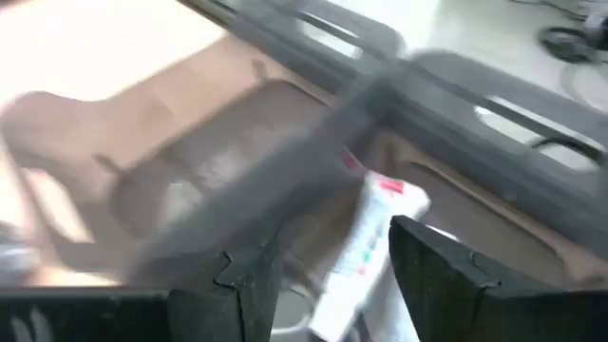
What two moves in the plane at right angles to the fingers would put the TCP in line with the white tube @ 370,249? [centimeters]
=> Jog 2.3 cm to the right and 3.9 cm down.
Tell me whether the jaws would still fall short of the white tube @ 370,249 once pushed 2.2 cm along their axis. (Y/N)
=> Y
